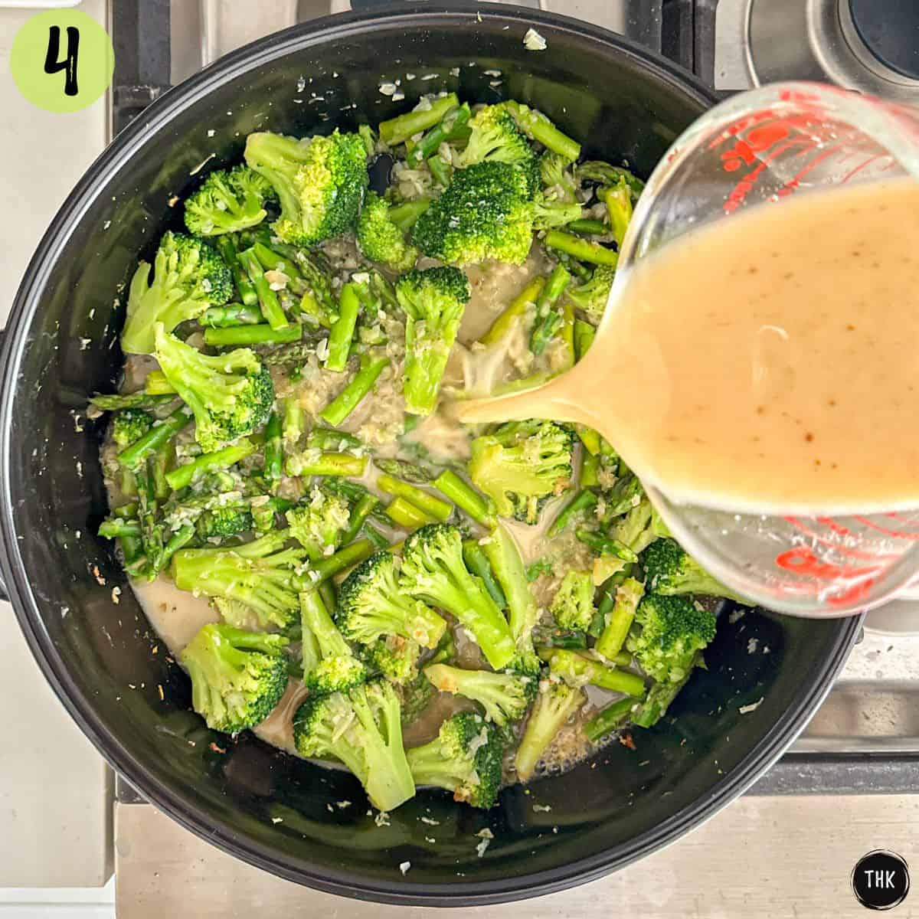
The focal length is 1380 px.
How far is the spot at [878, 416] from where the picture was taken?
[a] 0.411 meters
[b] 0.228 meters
a
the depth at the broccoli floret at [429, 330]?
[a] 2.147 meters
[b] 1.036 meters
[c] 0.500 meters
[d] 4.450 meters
c
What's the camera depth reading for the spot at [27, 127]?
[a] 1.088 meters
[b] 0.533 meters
b
